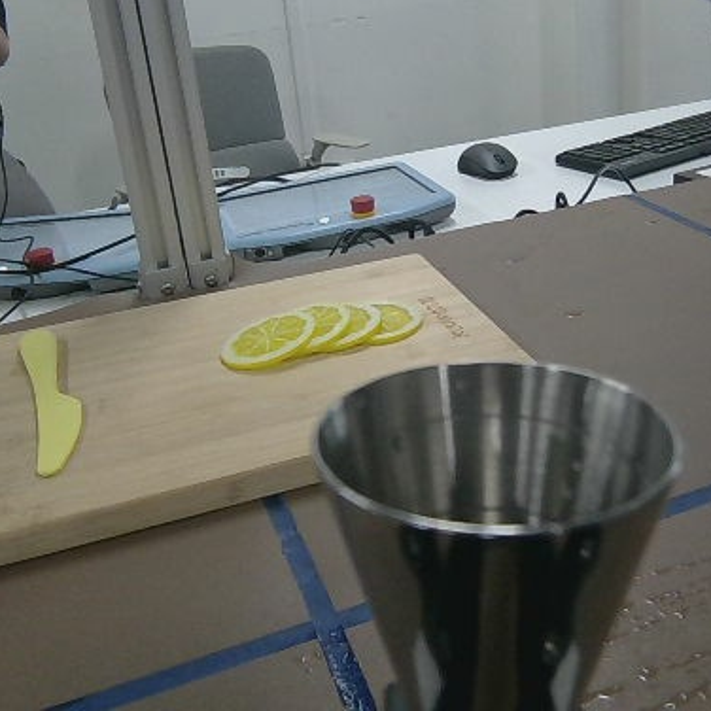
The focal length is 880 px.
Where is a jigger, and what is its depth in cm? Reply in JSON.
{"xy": [500, 492], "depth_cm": 14.1}
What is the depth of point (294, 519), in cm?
40.2
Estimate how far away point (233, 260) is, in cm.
68.9
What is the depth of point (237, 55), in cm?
216.9
